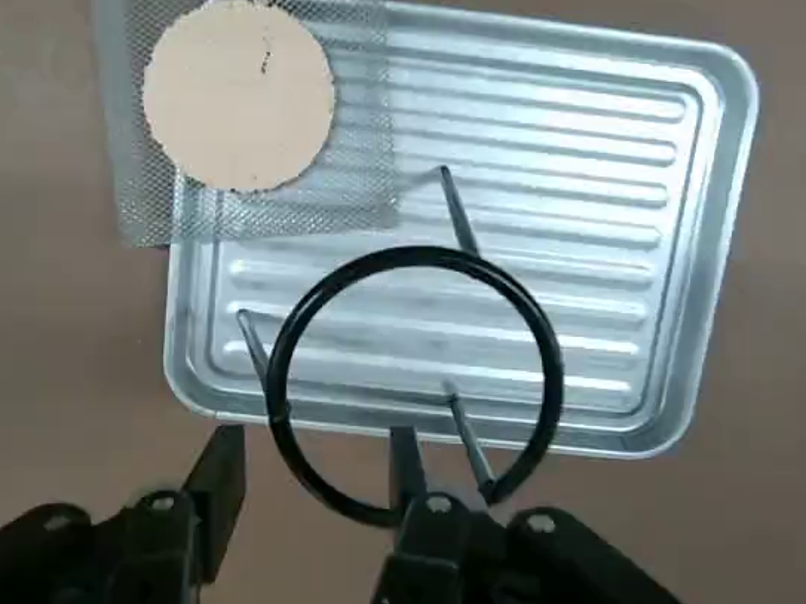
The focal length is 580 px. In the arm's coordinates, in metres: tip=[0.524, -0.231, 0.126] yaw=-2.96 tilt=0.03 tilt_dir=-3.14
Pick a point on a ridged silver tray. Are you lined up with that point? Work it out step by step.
Ridged silver tray: at (594, 144)
Spot straight below the gripper: (328, 337)
Gap right in the picture ≈ 0.126 m
Gap up in the picture ≈ 0.092 m
Picture right, in the arm's axes = (cos(yaw), sin(yaw)) = (cos(-2.96), sin(-2.96)) = (-0.984, -0.181)
Picture up, in the arm's axes = (-sin(yaw), cos(yaw)) = (0.181, -0.984)
Move = gap right · picture right + gap up · picture up = 0.126 · (-0.984, -0.181) + 0.092 · (0.181, -0.984) = (-0.107, -0.113) m
Target = tip + move = (0.524, -0.231) + (-0.107, -0.113) = (0.417, -0.344) m
Distance to move = √((-0.107)² + (-0.113)²) = 0.156 m
Lined up (within 0.02 m)? 0.156 ≥ 0.02, so no
